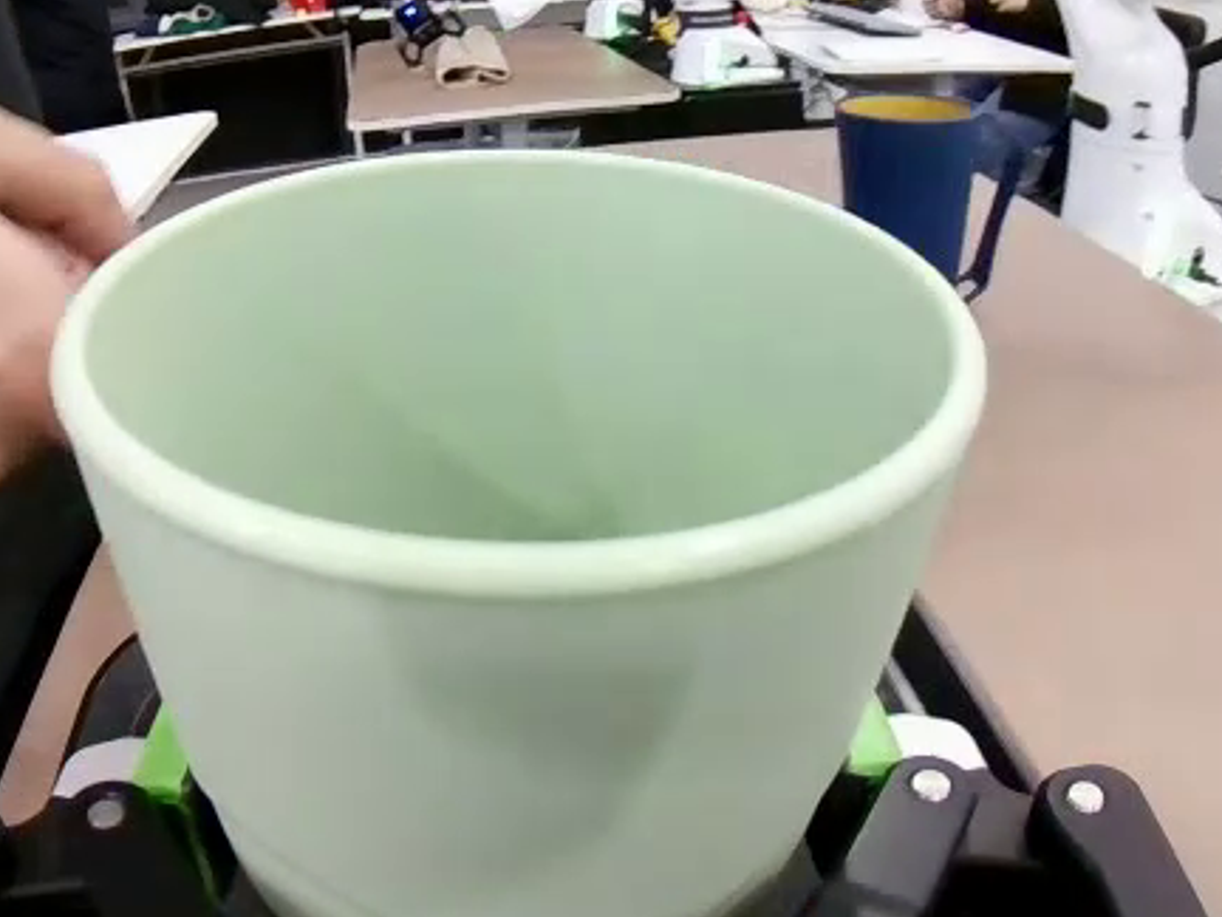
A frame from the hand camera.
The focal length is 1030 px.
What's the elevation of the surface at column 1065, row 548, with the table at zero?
It's 0.0 cm up.
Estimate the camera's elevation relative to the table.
The camera is at 21.0 cm.
